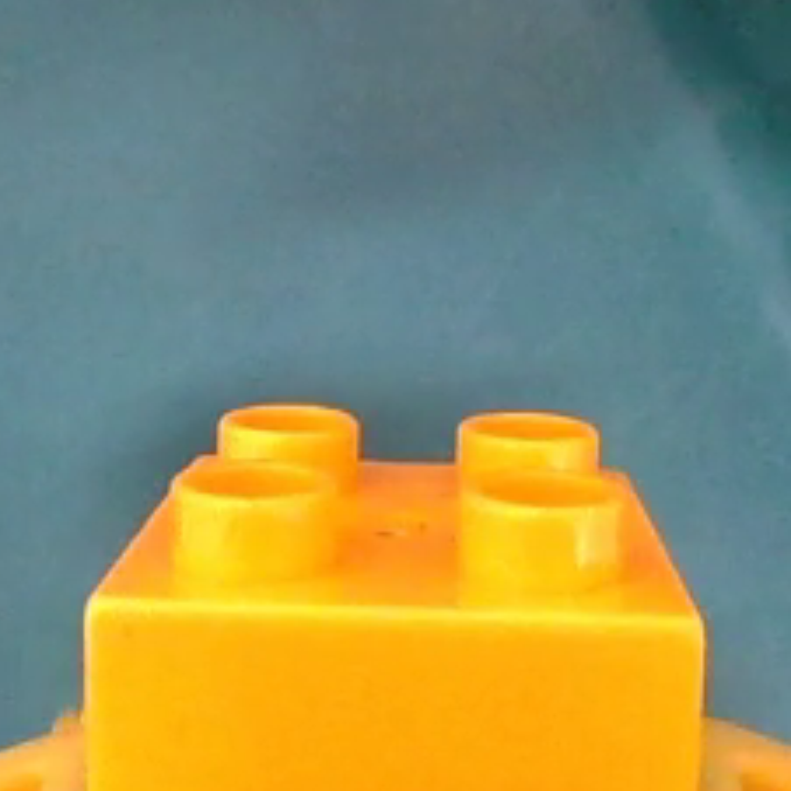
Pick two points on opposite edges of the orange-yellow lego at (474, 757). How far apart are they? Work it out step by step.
Physical span ≈ 3.1 cm
Edge pixels: (85, 757), (701, 757)
Apparent span = 701 − 85 = 616 px
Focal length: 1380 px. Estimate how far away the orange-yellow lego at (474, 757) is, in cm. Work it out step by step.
Distance = focal length × physical span / apparent span = 1380 × 3.1 / 616 = 6.9 cm
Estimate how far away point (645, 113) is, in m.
0.160
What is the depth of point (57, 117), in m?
0.163
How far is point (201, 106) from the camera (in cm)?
16.3
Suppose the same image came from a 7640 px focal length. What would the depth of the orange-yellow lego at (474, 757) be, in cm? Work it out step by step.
Distance = focal length × physical span / apparent span = 7640 × 3.1 / 616 = 38.4 cm
